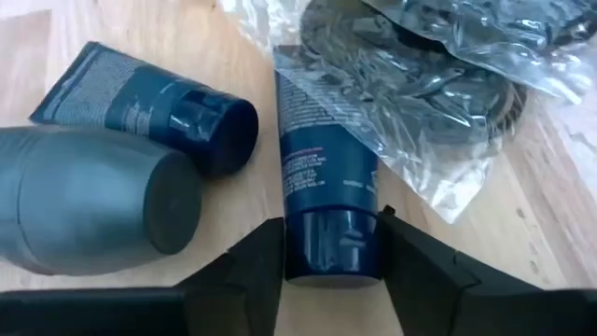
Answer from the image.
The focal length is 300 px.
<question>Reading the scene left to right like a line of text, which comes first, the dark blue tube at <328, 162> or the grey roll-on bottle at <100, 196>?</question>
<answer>the grey roll-on bottle</answer>
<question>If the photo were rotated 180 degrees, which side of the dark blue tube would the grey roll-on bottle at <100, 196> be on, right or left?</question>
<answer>right</answer>
